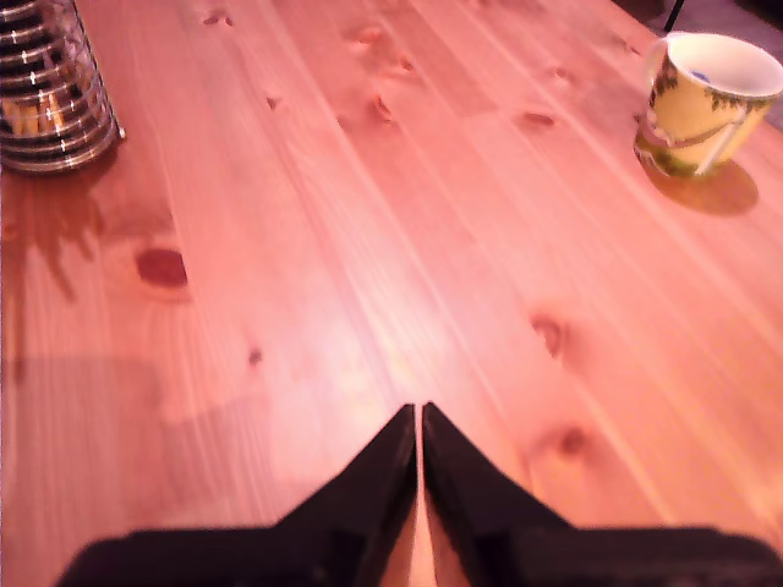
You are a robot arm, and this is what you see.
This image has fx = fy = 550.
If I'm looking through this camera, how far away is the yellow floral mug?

The depth is 37.2 centimetres.

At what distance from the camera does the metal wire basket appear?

It's 35.3 centimetres away.

